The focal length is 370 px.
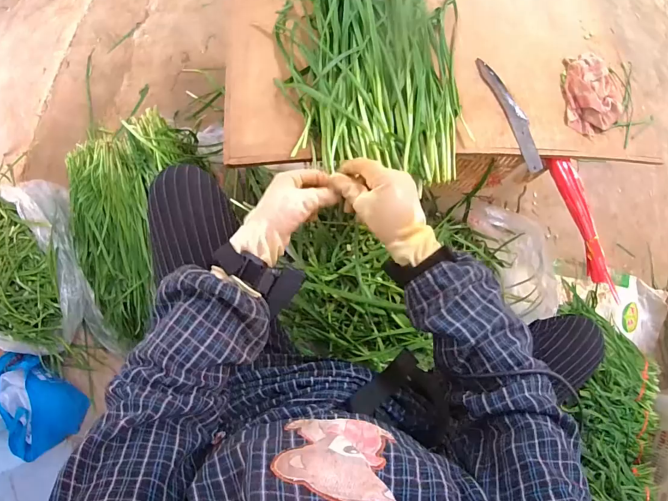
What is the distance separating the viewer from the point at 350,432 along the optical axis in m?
0.272

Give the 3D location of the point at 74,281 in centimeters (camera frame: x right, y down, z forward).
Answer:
(-67.7, 8.7, 78.7)

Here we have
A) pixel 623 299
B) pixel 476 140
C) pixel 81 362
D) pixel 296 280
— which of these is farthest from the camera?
pixel 623 299

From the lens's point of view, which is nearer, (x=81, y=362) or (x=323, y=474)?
(x=323, y=474)

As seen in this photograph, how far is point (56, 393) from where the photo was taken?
75.9 centimetres

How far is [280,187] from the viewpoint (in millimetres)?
414

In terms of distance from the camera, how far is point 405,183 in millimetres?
387

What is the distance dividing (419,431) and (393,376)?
0.267 ft

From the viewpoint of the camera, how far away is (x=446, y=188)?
2.253 ft

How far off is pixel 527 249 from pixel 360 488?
0.632m

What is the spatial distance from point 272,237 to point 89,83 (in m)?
1.034

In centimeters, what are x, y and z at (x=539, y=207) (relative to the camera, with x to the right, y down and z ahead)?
(60.9, -12.5, 96.3)

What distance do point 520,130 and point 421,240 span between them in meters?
0.332

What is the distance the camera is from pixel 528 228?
26.31 inches

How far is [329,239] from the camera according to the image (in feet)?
2.223

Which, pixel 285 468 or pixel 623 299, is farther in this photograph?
pixel 623 299

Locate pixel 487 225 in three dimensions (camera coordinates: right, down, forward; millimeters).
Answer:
(332, -53, 747)

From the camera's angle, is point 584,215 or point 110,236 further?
point 110,236

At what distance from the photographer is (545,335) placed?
456 millimetres

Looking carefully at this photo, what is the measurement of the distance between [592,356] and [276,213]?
1.550 ft

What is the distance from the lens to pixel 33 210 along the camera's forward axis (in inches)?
27.77

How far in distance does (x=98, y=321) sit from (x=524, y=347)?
0.951m

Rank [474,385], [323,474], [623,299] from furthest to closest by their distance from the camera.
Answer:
[623,299], [474,385], [323,474]
